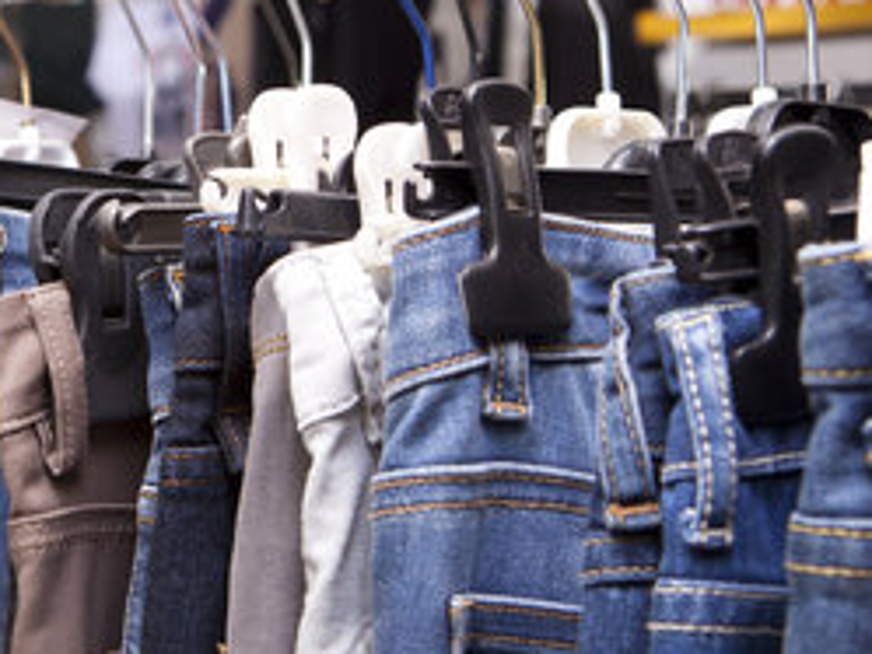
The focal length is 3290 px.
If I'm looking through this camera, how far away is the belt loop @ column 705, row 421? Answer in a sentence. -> Looking through the camera, the belt loop @ column 705, row 421 is about 88.5 cm away.
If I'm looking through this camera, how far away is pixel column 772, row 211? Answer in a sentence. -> Looking through the camera, pixel column 772, row 211 is about 89.0 cm away.
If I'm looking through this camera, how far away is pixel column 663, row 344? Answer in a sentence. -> Looking through the camera, pixel column 663, row 344 is about 89.8 cm away.
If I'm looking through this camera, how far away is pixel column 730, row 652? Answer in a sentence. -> Looking through the camera, pixel column 730, row 652 is about 87.9 cm away.
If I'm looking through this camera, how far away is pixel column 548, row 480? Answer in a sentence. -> Looking through the camera, pixel column 548, row 480 is about 96.3 cm away.
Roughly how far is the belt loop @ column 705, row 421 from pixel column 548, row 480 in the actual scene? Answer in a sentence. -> Taking depth into account, the belt loop @ column 705, row 421 and pixel column 548, row 480 are 8.7 cm apart.
